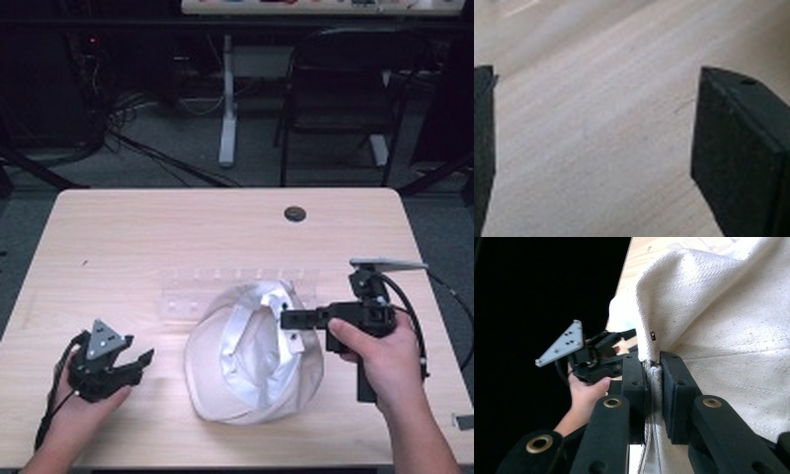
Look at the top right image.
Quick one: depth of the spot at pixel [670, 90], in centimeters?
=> 16 centimeters
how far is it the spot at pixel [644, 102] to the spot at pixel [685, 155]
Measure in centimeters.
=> 2 centimeters
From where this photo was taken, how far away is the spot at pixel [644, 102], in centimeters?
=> 16 centimeters
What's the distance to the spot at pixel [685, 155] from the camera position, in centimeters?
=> 15 centimeters
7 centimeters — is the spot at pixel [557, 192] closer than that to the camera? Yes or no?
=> No
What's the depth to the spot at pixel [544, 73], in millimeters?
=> 163 millimeters
